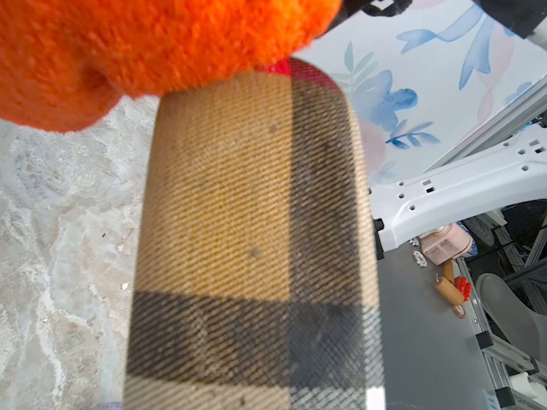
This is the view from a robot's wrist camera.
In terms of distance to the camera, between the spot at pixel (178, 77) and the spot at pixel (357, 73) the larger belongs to the spot at pixel (357, 73).
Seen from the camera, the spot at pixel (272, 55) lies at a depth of 78mm.
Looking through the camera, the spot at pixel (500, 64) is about 593mm away.
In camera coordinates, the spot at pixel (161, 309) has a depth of 64mm.
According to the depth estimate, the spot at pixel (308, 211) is 75mm from the camera.
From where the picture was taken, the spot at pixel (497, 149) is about 370mm away.
